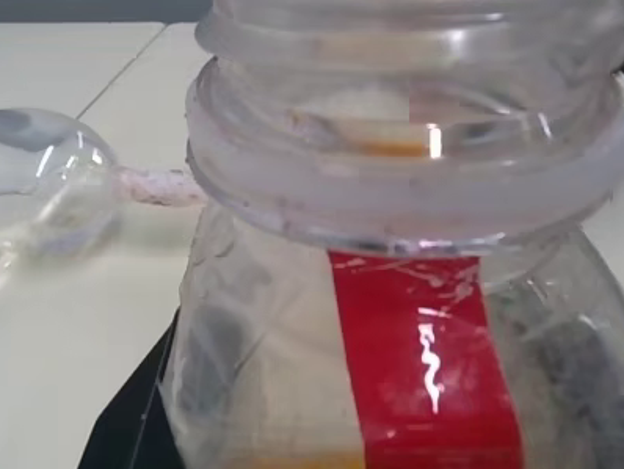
[INFO] the spot at pixel (69, 140) depth: 27.8 cm.
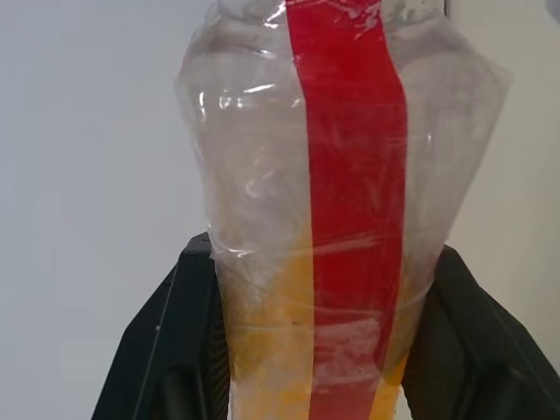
[INFO] the spot at pixel (484, 314) depth: 6.5 cm.
